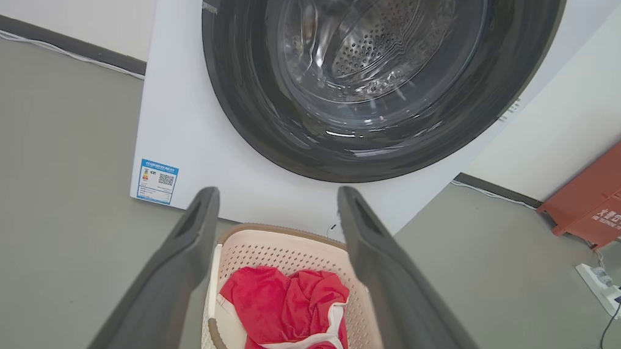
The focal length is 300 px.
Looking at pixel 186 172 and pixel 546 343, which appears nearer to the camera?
pixel 186 172

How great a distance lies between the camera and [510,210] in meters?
1.369

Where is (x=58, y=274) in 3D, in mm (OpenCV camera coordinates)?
(-421, 170, 463)

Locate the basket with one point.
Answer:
(283,249)

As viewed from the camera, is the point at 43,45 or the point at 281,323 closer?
the point at 281,323

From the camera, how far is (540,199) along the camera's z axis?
151.1 cm

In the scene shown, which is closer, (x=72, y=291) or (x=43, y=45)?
(x=72, y=291)

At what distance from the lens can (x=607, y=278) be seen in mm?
1261

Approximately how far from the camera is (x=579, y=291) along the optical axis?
1143mm

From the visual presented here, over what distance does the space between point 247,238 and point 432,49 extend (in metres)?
0.446

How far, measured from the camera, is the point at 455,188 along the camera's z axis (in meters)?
1.288

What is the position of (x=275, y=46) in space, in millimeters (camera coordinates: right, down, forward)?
(-52, -189, 423)

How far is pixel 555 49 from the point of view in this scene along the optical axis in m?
0.468

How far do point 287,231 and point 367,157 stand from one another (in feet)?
0.659

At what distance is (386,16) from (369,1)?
1.40 inches

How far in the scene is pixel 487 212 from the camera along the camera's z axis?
127.0 centimetres

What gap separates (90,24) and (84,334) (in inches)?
37.94

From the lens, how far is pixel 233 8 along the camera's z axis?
14.15 inches
